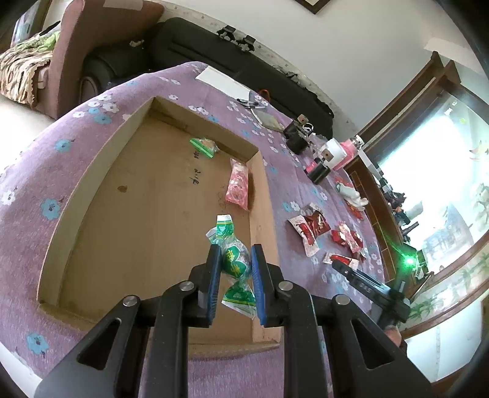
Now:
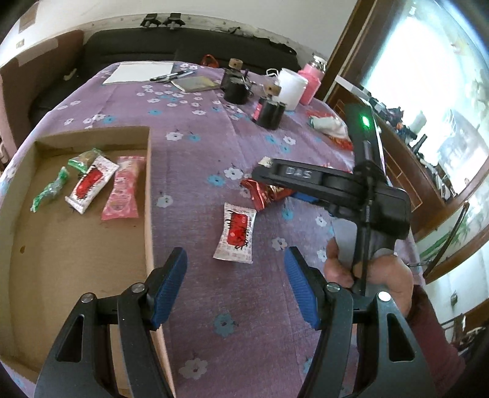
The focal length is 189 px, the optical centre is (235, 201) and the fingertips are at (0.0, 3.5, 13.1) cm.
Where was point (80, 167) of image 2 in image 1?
[206, 150]
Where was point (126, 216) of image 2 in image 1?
[241, 206]
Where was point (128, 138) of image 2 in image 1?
[238, 147]
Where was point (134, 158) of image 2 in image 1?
[243, 165]
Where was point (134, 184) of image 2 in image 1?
[247, 186]
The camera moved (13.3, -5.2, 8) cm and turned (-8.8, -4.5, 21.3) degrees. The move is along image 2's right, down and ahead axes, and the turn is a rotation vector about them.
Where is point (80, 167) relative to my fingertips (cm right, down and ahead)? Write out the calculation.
In image 1: (206, 150)
Lens distortion: too large to triangulate
Estimated depth ≈ 17.0 cm
Right of the camera ≈ -18.9 cm
Down from the camera ≈ -4.1 cm
Offset = (right, down, depth) − fingertips = (-18.9, -4.1, 17.0) − (0.0, 3.5, 13.1) = (-18.9, -7.6, 3.9) cm
Between the fingers? no
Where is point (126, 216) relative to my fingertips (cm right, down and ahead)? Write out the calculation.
In image 1: (241, 206)
Lens distortion: too large to triangulate
Estimated depth ≈ 16.5 cm
Right of the camera ≈ -10.8 cm
Down from the camera ≈ 1.5 cm
Offset = (right, down, depth) − fingertips = (-10.8, 1.5, 16.5) − (0.0, 3.5, 13.1) = (-10.8, -2.0, 3.4) cm
Between the fingers? no
